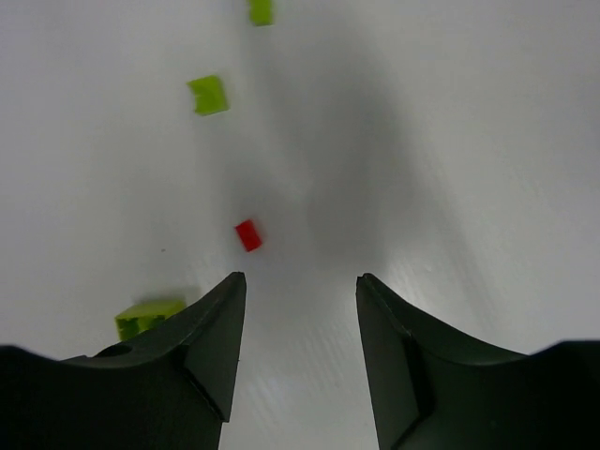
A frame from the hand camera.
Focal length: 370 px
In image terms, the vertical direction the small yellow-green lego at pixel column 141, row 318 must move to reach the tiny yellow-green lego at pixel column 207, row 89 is up.
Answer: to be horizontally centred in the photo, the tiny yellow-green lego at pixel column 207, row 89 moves right.
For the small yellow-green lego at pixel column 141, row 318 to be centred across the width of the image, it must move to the right.
